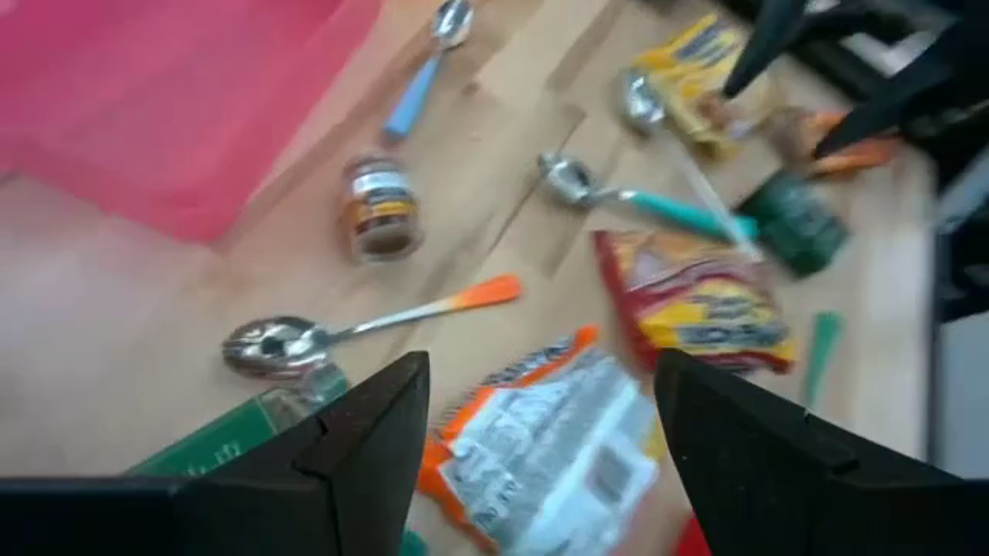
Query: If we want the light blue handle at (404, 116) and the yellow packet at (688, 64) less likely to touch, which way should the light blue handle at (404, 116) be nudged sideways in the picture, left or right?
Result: Left
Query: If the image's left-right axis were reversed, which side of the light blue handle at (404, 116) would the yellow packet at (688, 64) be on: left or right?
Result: Left
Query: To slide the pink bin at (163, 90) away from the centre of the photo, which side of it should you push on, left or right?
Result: Right
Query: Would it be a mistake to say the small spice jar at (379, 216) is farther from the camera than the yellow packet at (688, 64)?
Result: Yes
